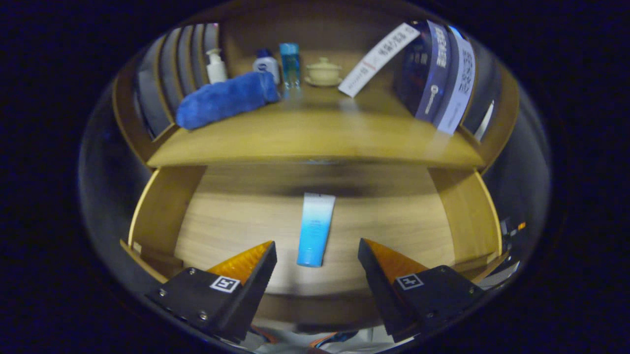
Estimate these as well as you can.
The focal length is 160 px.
1. Can you tell how far the countertop @ (315,138) is from the camera (centimetres)? Use a full sentence.
The estimated depth of the countertop @ (315,138) from the camera is 16.9 cm.
2. Can you tell how far pixel (375,124) is from the camera (centimetres)? Use a full sentence.
The estimated depth of pixel (375,124) from the camera is 19.7 cm.
3. Can you tell how far the cream lidded cup @ (323,72) is from the camera (centimetres)? Use a full sentence.
The estimated depth of the cream lidded cup @ (323,72) from the camera is 26.0 cm.
4. Can you tell how far pixel (236,84) is from the camera (centimetres)? Use a full sentence.
The estimated depth of pixel (236,84) from the camera is 17.3 cm.
5. Can you tell how far pixel (348,151) is from the camera (centimetres)? Use a full sentence.
The estimated depth of pixel (348,151) from the camera is 15.6 cm.
6. Can you tell how far the rolled blue towel @ (226,100) is from the camera (centimetres)? Use a full sentence.
The estimated depth of the rolled blue towel @ (226,100) from the camera is 17.7 cm.
7. Give me the range from the camera to pixel (342,133). (Unit: centimetres) Use a full sentence.
Along the camera's viewing axis, pixel (342,133) is 17.7 cm out.
8. Depth reading at pixel (274,296) (centimetres)? Use a full sentence.
The range from the camera to pixel (274,296) is 15.6 cm.
